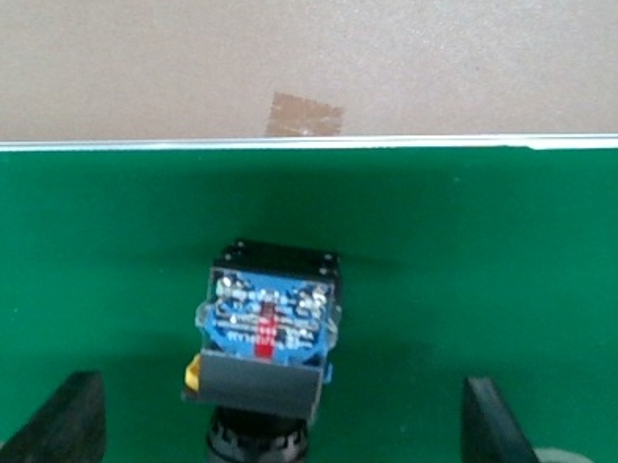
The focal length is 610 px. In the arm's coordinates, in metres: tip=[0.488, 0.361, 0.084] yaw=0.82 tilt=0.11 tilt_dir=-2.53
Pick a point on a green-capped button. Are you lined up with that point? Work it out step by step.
Green-capped button: pixel (264, 396)
Spot straight below the gripper: (288, 391)
Error right in the image ≈ -0.004 m
Error up in the image ≈ 0.004 m
Image right, in the arm's axes = (cos(yaw), sin(yaw)) = (cos(0.82), sin(0.82)) = (0.682, 0.731)
Image up, in the arm's axes = (-sin(yaw), cos(yaw)) = (-0.731, 0.682)
Move = error right * image right + error up * image up = -0.004 * (0.682, 0.731) + 0.004 * (-0.731, 0.682) = (-0.006, 0.000) m
Goal = tip + move = (0.488, 0.361) + (-0.006, 0.000) = (0.482, 0.361) m
Length of the move = sqrt((-0.006)^2 + 0.000^2) = 0.006 m
Lined up (within 0.02 m)? 0.006 < 0.02, so yes
